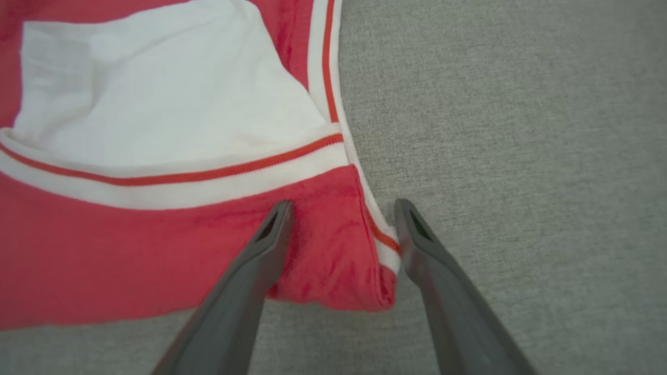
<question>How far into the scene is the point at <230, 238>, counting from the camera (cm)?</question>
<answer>10.4</answer>
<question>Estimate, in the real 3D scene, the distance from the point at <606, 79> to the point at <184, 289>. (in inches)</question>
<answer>8.6</answer>
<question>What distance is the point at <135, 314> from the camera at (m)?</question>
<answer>0.100</answer>
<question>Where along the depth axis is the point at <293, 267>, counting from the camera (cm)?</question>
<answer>10.0</answer>
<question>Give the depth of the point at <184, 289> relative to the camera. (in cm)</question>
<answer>9.9</answer>
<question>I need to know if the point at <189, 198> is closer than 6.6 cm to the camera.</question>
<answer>nope</answer>
